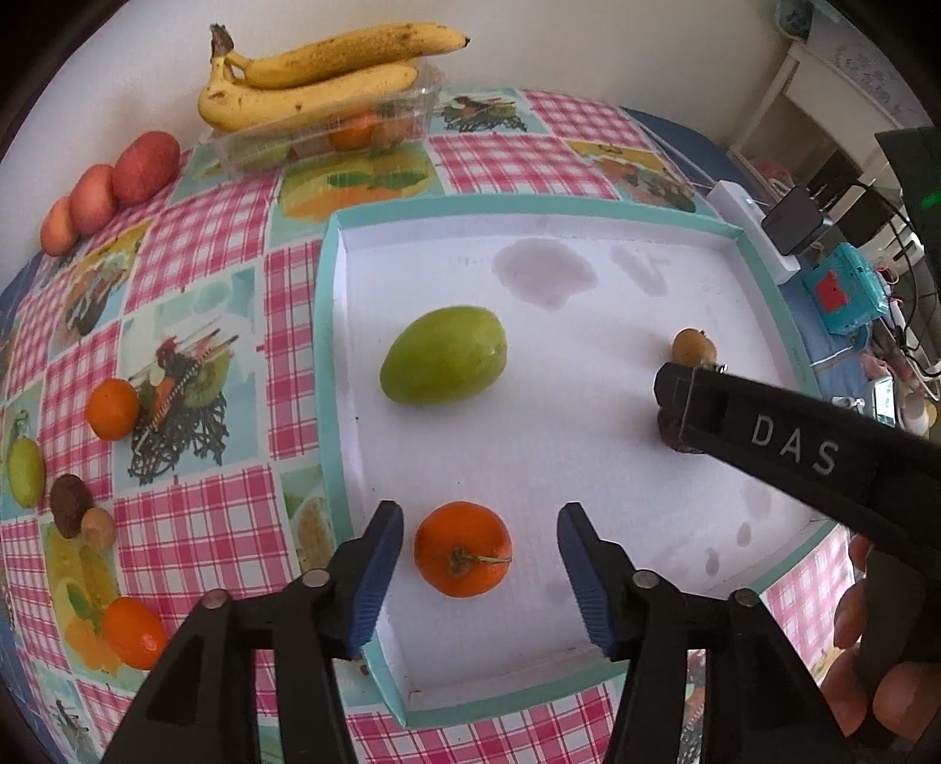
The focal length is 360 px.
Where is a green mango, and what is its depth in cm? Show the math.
Location: (444, 354)
Edge pixels: (383, 361), (507, 348)
Span in pixels = √((507 - 383)² + (361 - 348)²) = 125 px
True span ≈ 4.8 cm
Distance = focal length · true span / span in pixels = 360 · 4.8 / 125 = 13.8 cm
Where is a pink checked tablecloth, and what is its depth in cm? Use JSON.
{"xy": [206, 518], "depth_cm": 13.1}
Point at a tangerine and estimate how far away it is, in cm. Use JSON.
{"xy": [462, 548], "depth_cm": 11.3}
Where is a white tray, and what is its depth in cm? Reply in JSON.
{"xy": [587, 469], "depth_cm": 15.7}
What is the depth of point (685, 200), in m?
0.24
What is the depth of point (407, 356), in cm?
13.0
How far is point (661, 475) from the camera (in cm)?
16.1
